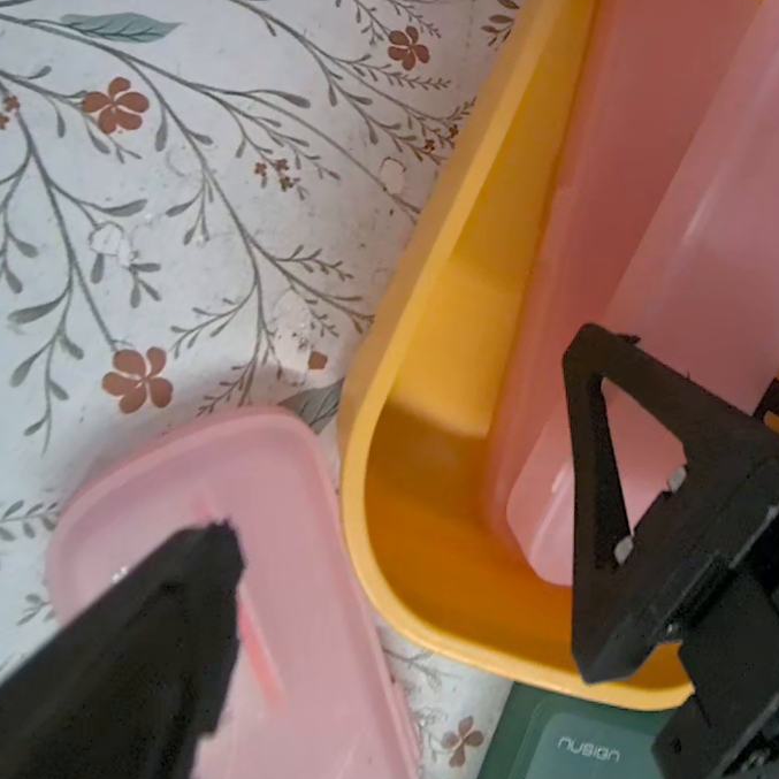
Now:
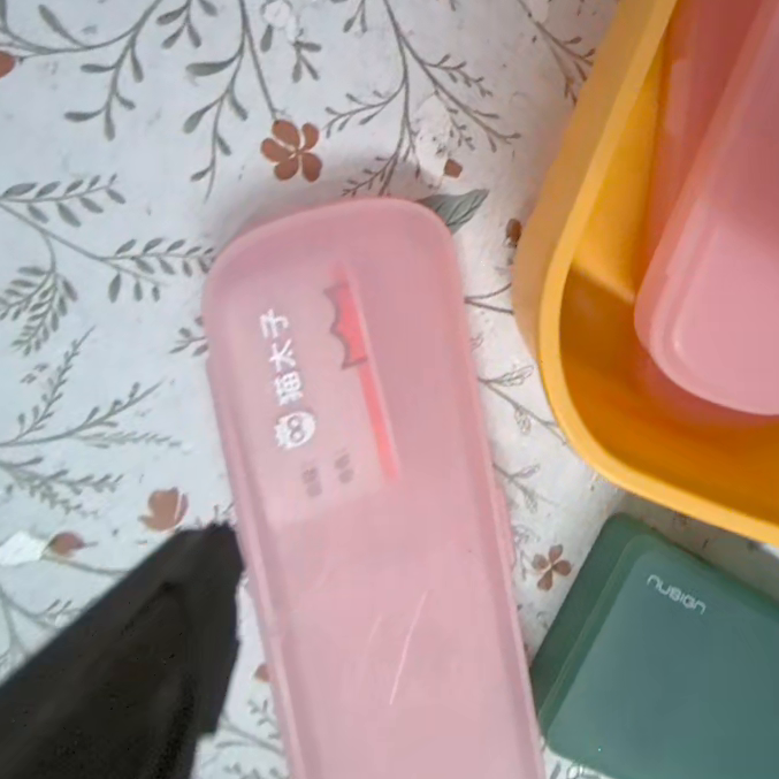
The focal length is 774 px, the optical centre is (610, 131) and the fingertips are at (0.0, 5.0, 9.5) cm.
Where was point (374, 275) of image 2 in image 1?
[240, 496]
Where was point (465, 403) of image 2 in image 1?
[349, 603]
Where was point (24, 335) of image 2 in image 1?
out of view
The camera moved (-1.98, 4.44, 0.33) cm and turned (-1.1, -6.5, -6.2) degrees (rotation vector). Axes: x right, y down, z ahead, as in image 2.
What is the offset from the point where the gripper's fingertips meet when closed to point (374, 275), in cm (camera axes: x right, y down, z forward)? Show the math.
In image 1: (240, 496)
Lens distortion: small
Without the rotation = (240, 496) rotated by (1.1, 6.5, 6.2) degrees = (311, 426)
Disparity in y = 426 − 275 = 151 px
Pixels from centre = 426 − 131 = 295 px
Depth = (focal length × move down − pixels from centre × move ahead) / disparity = (774 × 4.44 − 295 × 0.33) / 151 = (3436.56 − 97.35) / 151 = 3339.21 / 151 = 22.1 cm
Right of the camera ≈ -6.7 cm
Down from the camera ≈ 3.8 cm
From the fingertips = (right, down, depth) − fingertips = (-6.7, 3.8, 22.1) − (0.0, 5.0, 9.5) = (-6.7, -1.2, 12.6) cm
Between the fingers? no
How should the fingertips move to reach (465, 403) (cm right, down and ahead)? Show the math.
In image 1: (349, 603)
Lens distortion: small
Without the rotation = (349, 603) rotated by (1.1, 6.5, 6.2) degrees = (400, 543)
Disparity in y = 543 − 403 = 140 px
Pixels from centre = 543 − 131 = 412 px
Depth = (focal length × move down − pixels from centre × move ahead) / disparity = (774 × 4.44 − 412 × 0.33) / 140 = (3436.56 − 135.96) / 140 = 3300.6 / 140 = 23.6 cm
Right of the camera ≈ -4.4 cm
Down from the camera ≈ 7.8 cm
From the fingertips = (right, down, depth) − fingertips = (-4.4, 7.8, 23.6) − (0.0, 5.0, 9.5) = (-4.4, 2.8, 14.1) cm
Between the fingers? no
